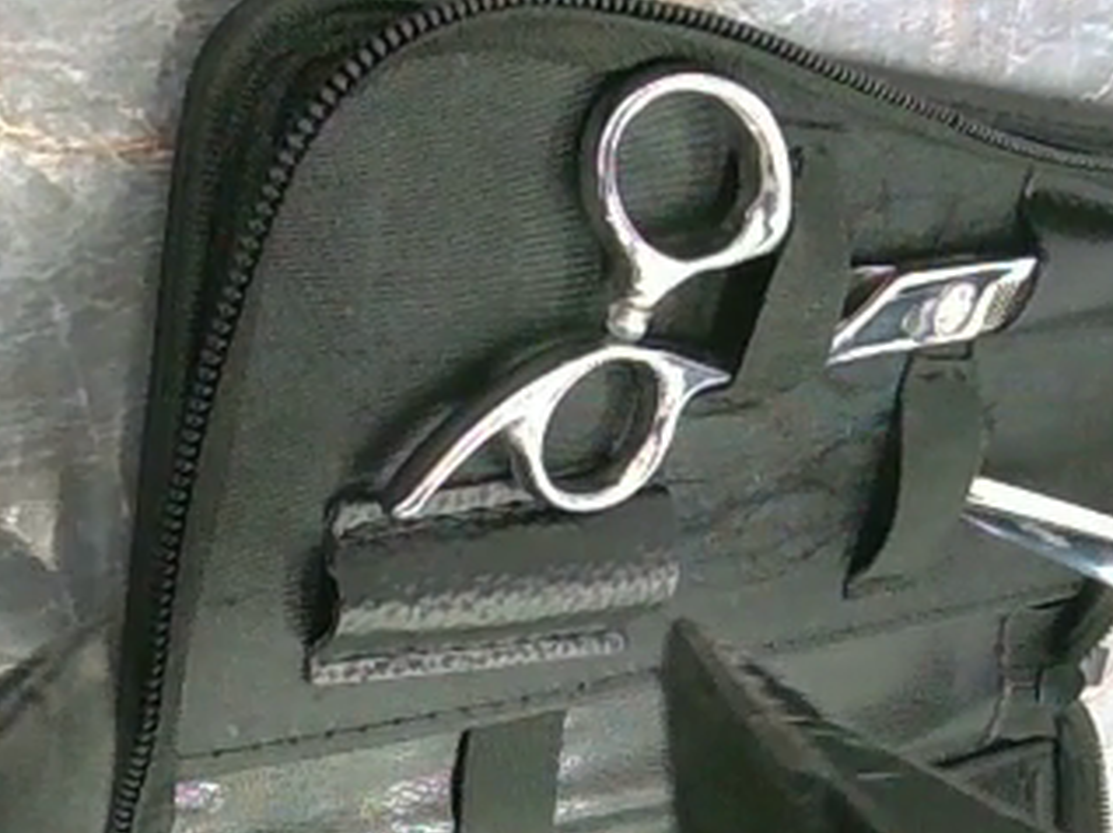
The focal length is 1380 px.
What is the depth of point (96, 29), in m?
0.132
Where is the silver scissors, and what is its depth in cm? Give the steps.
Pixel: (516, 414)
Edges: (530, 489), (748, 89)
Apparent size = sqrt((748 - 530)**2 + (489 - 89)**2) = 456 px
Real size ~ 5.5 cm
Distance = focal length * real size / apparent size = 1380 * 5.5 / 456 = 16.6 cm
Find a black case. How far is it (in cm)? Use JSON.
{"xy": [376, 239], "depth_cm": 15.4}
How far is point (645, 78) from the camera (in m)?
0.158
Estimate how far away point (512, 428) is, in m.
0.166
